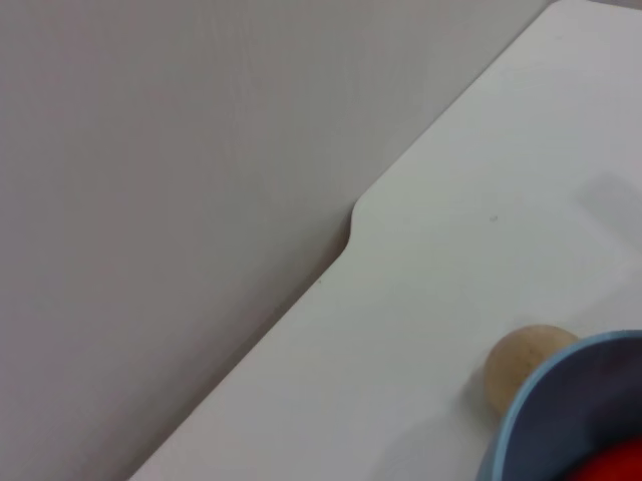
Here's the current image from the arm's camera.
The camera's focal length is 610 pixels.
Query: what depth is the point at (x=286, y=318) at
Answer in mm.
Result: I'd estimate 409 millimetres.
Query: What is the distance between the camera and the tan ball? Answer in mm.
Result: The camera is 316 millimetres from the tan ball.
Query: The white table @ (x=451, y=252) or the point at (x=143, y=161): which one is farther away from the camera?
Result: My answer is the white table @ (x=451, y=252).
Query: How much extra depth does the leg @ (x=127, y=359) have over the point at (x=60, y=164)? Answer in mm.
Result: I don't see a leg.
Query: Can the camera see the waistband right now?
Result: Nope.
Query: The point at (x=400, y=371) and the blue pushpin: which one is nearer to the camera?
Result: I can't see the blue pushpin here.
